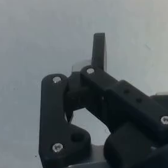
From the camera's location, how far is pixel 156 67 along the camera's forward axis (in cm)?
48.3

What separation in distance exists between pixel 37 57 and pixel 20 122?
126 mm

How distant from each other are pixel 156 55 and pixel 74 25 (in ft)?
0.363

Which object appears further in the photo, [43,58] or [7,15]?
[43,58]

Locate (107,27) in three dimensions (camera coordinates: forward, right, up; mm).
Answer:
(453, 28, 69)

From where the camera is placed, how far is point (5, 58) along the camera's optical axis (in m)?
0.499

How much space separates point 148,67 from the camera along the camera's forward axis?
1.588 feet

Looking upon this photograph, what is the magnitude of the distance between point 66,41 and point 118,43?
0.216 ft

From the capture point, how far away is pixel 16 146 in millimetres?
605

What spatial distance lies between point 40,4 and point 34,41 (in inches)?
2.04

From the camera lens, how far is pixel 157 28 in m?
0.447

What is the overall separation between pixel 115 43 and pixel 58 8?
0.266 feet

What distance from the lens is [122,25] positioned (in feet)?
1.473

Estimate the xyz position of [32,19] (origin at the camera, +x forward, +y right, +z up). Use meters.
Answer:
(0.458, -0.061, 0.077)

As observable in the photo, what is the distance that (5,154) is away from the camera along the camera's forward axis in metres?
0.621

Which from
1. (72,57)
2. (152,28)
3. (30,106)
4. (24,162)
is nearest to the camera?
(152,28)

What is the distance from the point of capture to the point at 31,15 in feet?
1.490

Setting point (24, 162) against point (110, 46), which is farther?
point (24, 162)

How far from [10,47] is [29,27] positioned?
4.2 centimetres

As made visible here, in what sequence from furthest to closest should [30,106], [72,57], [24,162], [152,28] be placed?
[24,162] → [30,106] → [72,57] → [152,28]

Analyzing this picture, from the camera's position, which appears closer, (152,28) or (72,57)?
(152,28)

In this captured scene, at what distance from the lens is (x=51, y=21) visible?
17.95 inches

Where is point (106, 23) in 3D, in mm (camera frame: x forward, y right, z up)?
(450, 27, 73)
